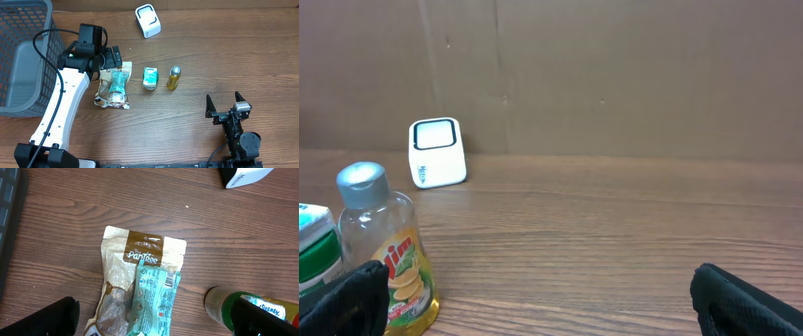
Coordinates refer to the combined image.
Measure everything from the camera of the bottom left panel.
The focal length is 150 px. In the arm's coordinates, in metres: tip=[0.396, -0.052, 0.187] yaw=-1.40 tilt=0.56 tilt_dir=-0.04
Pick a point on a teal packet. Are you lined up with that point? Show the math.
Teal packet: pixel (154, 300)
Where the gripper would land: (137, 281)
Error right in the image ≈ 0.027 m
Error up in the image ≈ -0.029 m
Image right, in the arm's axes = (cos(yaw), sin(yaw)) = (cos(-1.40), sin(-1.40)) = (0.170, -0.985)
Image up, in the arm's axes = (-sin(yaw), cos(yaw)) = (0.985, 0.170)
Move = error right × image right + error up × image up = 0.027 × (0.170, -0.985) + (-0.029) × (0.985, 0.170) = (-0.024, -0.032) m
New position = tip + move = (0.396, -0.052) + (-0.024, -0.032) = (0.372, -0.084) m
Distance to move = √((-0.024)² + (-0.032)²) = 0.040 m
Lined up (within 0.02 m)? 0.040 ≥ 0.02, so no
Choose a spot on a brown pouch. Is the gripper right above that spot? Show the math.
Brown pouch: pixel (139, 254)
Where the gripper would land: (137, 281)
Error right in the image ≈ 0.006 m
Error up in the image ≈ 0.046 m
Image right, in the arm's axes = (cos(yaw), sin(yaw)) = (cos(-1.40), sin(-1.40)) = (0.170, -0.985)
Image up, in the arm's axes = (-sin(yaw), cos(yaw)) = (0.985, 0.170)
Move = error right × image right + error up × image up = 0.006 × (0.170, -0.985) + 0.046 × (0.985, 0.170) = (0.046, 0.002) m
New position = tip + move = (0.396, -0.052) + (0.046, 0.002) = (0.442, -0.050) m
Distance to move = √(0.046² + 0.002²) = 0.046 m
Lined up (within 0.02 m)? 0.046 ≥ 0.02, so no
